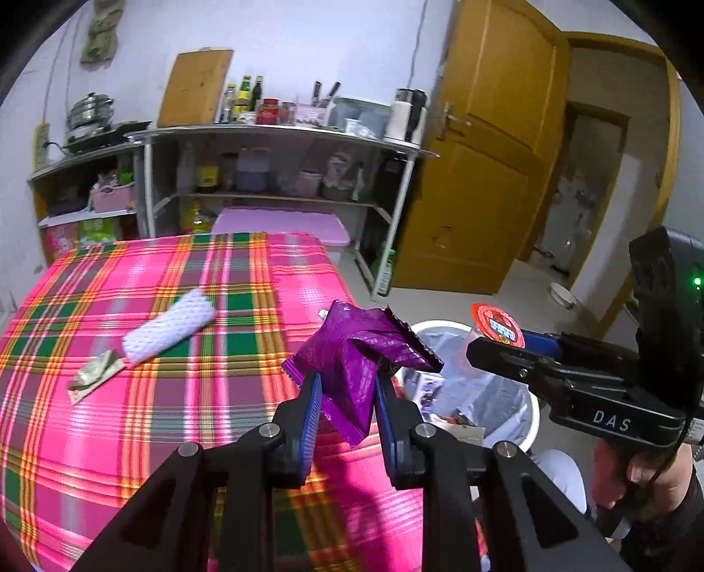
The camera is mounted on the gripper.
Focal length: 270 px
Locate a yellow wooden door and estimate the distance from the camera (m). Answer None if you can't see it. (480,154), 1.041 meters
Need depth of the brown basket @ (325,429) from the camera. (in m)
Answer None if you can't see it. None
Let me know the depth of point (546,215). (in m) 2.232
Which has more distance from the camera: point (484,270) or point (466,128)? point (484,270)
